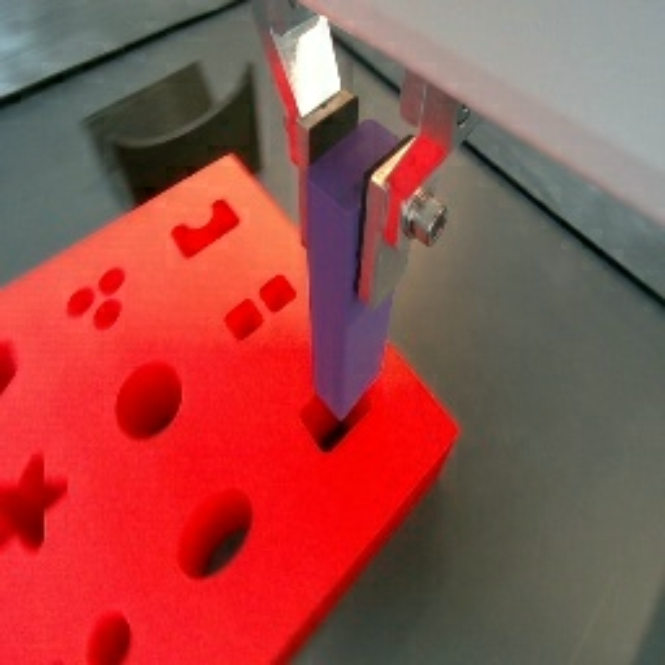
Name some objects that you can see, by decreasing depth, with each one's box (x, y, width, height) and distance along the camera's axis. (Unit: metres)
1. dark gray arch block: [86, 62, 174, 141], 0.384 m
2. red shape sorting board: [0, 158, 455, 507], 0.198 m

